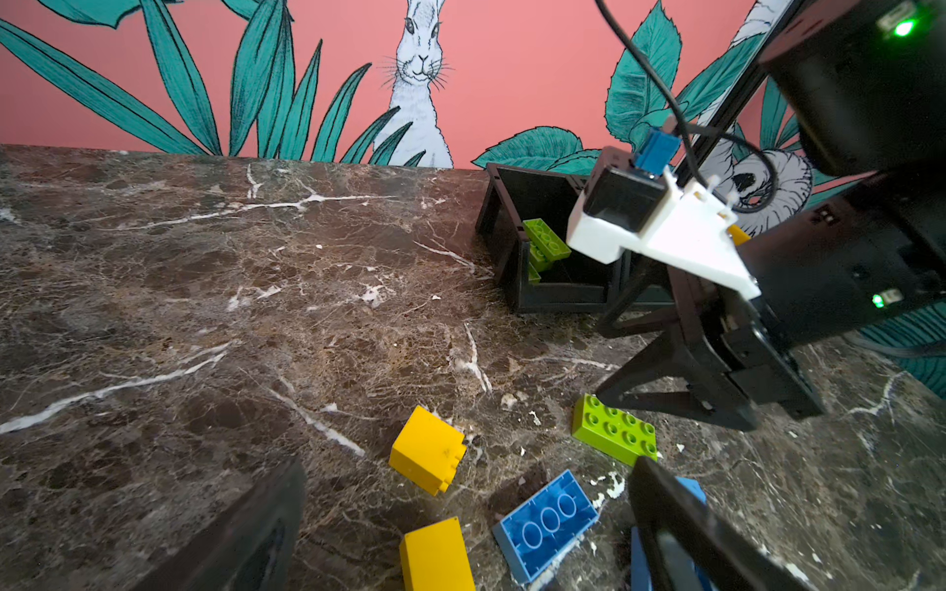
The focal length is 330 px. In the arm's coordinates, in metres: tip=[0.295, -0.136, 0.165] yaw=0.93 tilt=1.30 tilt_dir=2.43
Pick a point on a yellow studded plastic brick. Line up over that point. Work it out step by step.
Yellow studded plastic brick: at (428, 450)
Going straight down, the gripper lands at: (406, 567)
Error right in the image ≈ 0.008 m
Error up in the image ≈ 0.056 m
Image right, in the arm's axes = (cos(yaw), sin(yaw)) = (cos(0.93), sin(0.93)) = (0.598, 0.802)
Image up, in the arm's axes = (-sin(yaw), cos(yaw)) = (-0.802, 0.598)
Move = error right * image right + error up * image up = 0.008 * (0.598, 0.802) + 0.056 * (-0.802, 0.598) = (-0.040, 0.040) m
Target = tip + move = (0.295, -0.136) + (-0.040, 0.040) = (0.255, -0.096) m
Length of the move = sqrt((-0.040)^2 + 0.040^2) = 0.057 m
Lined up to begin with (within 0.02 m)? 0.057 >= 0.02, so no
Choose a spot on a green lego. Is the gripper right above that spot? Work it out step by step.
Green lego: at (606, 427)
Going straight down, the gripper lands at: (406, 567)
Error right in the image ≈ 0.154 m
Error up in the image ≈ 0.088 m
Image right, in the arm's axes = (cos(yaw), sin(yaw)) = (cos(0.93), sin(0.93)) = (0.598, 0.802)
Image up, in the arm's axes = (-sin(yaw), cos(yaw)) = (-0.802, 0.598)
Move = error right * image right + error up * image up = 0.154 * (0.598, 0.802) + 0.088 * (-0.802, 0.598) = (0.022, 0.176) m
Target = tip + move = (0.295, -0.136) + (0.022, 0.176) = (0.317, 0.040) m
Length of the move = sqrt(0.022^2 + 0.176^2) = 0.177 m
Lined up (within 0.02 m)? 0.177 >= 0.02, so no
